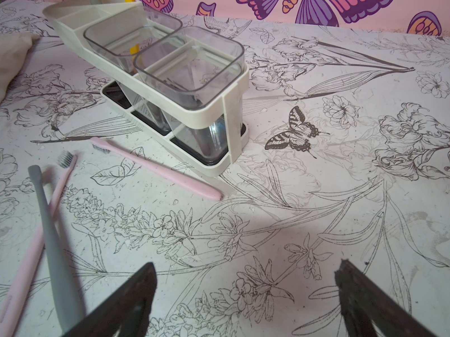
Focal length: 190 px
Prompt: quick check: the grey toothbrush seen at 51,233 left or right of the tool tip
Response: Left.

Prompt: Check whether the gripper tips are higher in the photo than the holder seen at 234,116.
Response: No.

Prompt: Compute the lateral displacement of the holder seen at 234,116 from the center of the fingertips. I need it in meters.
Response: Left by 0.012 m.

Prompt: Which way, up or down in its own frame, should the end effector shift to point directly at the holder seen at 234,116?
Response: Up.

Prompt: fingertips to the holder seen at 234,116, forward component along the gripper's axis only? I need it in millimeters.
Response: 124 mm.

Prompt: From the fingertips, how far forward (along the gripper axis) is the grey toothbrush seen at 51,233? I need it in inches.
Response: 3.0 in.

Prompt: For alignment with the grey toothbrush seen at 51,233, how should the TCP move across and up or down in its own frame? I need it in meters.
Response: Left by 0.194 m; down by 0.052 m.

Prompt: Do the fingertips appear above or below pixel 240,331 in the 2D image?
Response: Above.

